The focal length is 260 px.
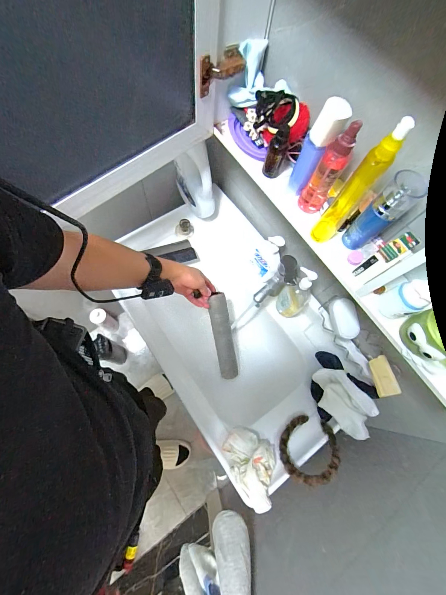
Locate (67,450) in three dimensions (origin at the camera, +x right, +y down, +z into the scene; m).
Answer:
(-0.162, 0.160, 0.273)

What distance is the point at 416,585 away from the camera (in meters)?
0.42

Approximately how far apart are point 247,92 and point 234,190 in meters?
0.32

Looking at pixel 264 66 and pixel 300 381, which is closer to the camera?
pixel 264 66

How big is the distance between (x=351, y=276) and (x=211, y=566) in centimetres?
80.4

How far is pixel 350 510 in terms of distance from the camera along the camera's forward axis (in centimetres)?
64.2

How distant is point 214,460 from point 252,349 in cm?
82.7

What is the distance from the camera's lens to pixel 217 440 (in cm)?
65.4

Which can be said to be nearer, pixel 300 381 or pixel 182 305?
pixel 300 381

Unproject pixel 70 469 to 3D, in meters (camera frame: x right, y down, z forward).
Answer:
(-0.158, 0.178, 0.269)

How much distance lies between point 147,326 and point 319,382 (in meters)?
0.51

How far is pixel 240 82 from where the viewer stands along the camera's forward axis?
488 millimetres

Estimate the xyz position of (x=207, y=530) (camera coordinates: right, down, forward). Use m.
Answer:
(-0.071, 1.065, 1.187)

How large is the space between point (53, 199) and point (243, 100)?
1.299 ft

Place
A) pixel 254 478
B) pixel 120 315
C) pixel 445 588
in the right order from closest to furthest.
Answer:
1. pixel 445 588
2. pixel 254 478
3. pixel 120 315

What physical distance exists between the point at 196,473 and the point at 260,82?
1527 mm

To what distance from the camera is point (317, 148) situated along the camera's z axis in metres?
0.41

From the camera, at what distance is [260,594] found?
0.60 meters

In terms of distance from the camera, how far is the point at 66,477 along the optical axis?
0.27 m

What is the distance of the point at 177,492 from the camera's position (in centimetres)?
126.3

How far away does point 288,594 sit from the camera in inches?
21.57

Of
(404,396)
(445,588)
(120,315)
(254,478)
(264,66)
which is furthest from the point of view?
(120,315)

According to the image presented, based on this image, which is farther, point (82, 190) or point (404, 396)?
point (404, 396)
